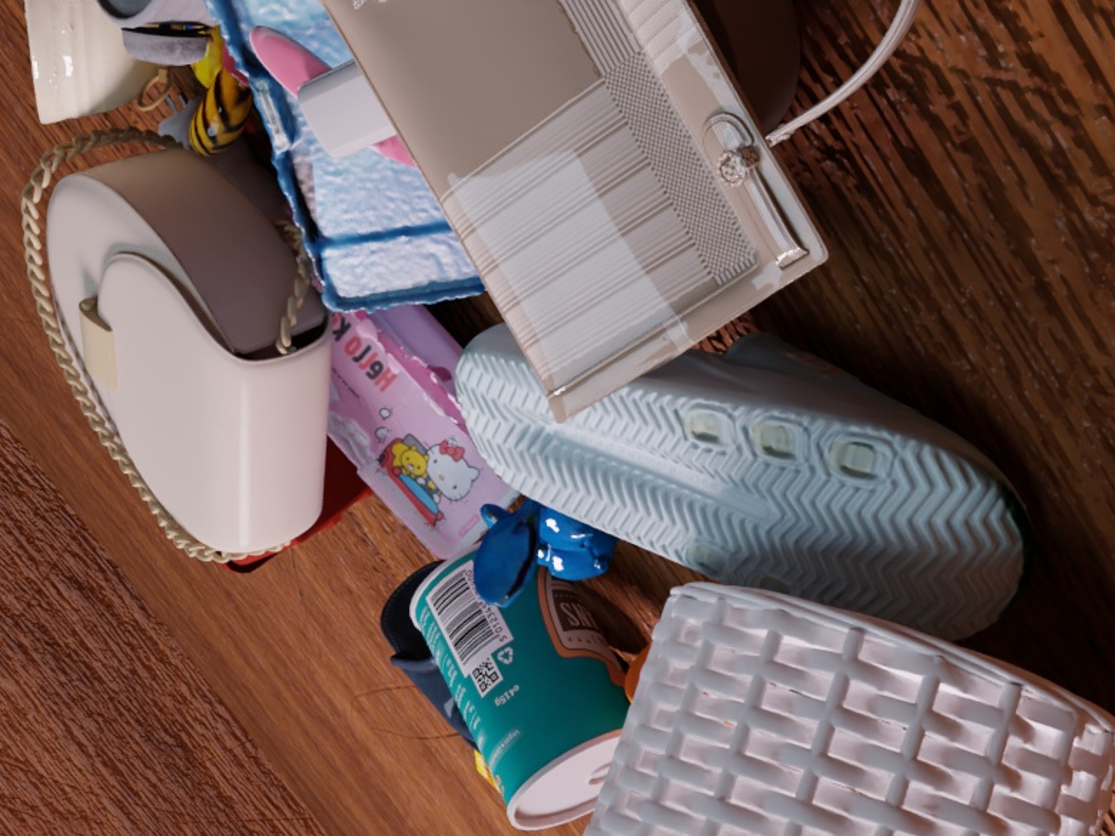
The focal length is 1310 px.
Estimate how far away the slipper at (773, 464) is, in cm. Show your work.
Edges: (467, 344), (1021, 581)
True span across the line of sight ≈ 24.3 cm
Span in pixels = √((1021 − 467)² + (581 − 344)²) = 603 px
Distance = focal length × true span ÷ span in pixels = 1310 × 24.3 ÷ 603 = 52.8 cm
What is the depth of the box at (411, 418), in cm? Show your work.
Edges: (360, 310), (456, 557)
True span across the line of sight ≈ 15.2 cm
Span in pixels = √((456 − 360)² + (557 − 310)²) = 265 px
Distance = focal length × true span ÷ span in pixels = 1310 × 15.2 ÷ 265 = 75.1 cm
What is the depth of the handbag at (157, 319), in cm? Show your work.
Edges: (99, 129), (264, 559)
True span across the line of sight ≈ 26.5 cm
Span in pixels = √((264 − 99)² + (559 − 129)²) = 461 px
Distance = focal length × true span ÷ span in pixels = 1310 × 26.5 ÷ 461 = 75.3 cm
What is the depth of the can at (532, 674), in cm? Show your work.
Edges: (452, 560), (588, 813)
True span across the line of sight ≈ 17.0 cm
Span in pixels = √((588 − 452)² + (813 − 560)²) = 287 px
Distance = focal length × true span ÷ span in pixels = 1310 × 17.0 ÷ 287 = 77.6 cm
